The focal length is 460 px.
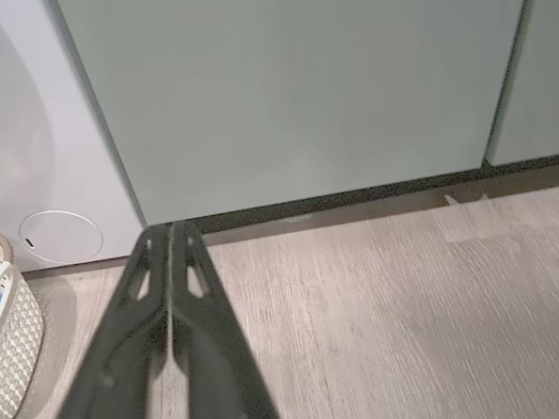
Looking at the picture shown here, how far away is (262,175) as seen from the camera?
551 mm

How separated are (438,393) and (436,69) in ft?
1.06

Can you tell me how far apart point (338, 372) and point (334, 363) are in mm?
11

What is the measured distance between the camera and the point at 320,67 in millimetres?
461

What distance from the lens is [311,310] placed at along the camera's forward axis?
58.4 centimetres

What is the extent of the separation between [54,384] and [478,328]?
0.49m

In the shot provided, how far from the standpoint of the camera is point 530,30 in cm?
47.9

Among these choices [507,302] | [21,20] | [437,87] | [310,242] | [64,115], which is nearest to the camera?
[21,20]

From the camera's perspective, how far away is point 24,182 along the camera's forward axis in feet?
1.60

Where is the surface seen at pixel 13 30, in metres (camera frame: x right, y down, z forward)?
(-0.234, -0.160, 0.362)

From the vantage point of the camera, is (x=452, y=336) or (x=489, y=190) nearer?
(x=452, y=336)

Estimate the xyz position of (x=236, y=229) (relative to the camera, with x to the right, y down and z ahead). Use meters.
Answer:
(-0.064, 0.031, 0.679)

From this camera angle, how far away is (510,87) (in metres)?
0.53

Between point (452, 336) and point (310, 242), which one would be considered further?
point (310, 242)

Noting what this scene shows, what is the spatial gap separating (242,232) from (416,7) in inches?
14.36

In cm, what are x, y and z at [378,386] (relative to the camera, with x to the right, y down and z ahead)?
(9.8, 18.3, 51.9)

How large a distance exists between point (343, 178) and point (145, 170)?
0.777ft

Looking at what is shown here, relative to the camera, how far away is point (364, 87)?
49.0cm

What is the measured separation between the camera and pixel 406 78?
1.615 ft

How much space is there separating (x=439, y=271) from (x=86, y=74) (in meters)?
0.47

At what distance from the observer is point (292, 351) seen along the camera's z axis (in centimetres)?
54.8

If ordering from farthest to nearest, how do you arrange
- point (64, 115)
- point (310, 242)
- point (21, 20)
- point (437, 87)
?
point (310, 242) → point (437, 87) → point (64, 115) → point (21, 20)

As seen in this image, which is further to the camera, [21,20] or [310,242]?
[310,242]
